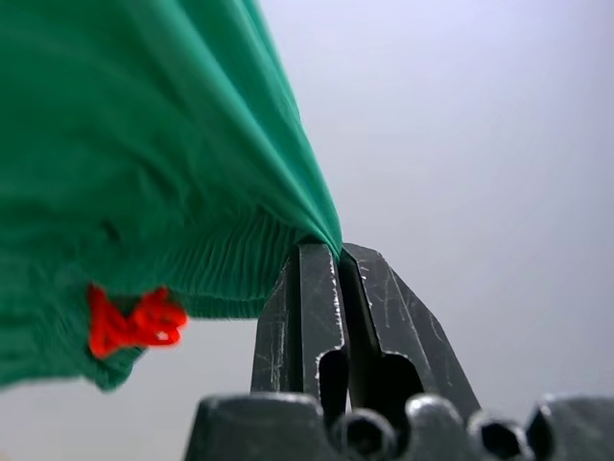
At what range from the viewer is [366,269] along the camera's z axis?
0.076 m

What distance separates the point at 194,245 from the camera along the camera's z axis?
12.0 centimetres

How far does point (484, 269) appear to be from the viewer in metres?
0.560

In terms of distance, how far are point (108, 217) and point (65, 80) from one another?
0.152 feet

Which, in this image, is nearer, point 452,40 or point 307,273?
point 307,273

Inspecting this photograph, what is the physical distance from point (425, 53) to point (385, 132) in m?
0.124

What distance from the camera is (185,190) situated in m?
0.116

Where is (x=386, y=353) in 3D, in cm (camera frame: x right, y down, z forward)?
(1.3, 2.0, 6.0)

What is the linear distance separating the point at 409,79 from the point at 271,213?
49.4 centimetres

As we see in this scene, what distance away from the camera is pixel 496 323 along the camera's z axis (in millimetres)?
568

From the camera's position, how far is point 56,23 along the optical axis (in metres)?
0.106

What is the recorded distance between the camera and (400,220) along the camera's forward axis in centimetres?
53.2

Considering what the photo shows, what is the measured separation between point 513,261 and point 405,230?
18.1 cm

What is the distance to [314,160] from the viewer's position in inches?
3.62

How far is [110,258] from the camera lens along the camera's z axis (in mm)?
139

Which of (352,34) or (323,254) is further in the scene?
(352,34)

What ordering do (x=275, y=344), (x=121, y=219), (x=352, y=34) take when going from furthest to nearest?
1. (x=352, y=34)
2. (x=121, y=219)
3. (x=275, y=344)

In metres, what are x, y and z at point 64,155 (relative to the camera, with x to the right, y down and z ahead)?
(-0.080, -0.023, 0.125)

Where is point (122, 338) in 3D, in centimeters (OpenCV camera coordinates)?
(-7.4, 4.6, 15.3)

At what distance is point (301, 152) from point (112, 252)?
9.0cm

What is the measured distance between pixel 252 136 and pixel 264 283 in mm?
40

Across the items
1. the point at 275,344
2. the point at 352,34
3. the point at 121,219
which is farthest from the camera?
the point at 352,34

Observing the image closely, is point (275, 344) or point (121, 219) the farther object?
point (121, 219)
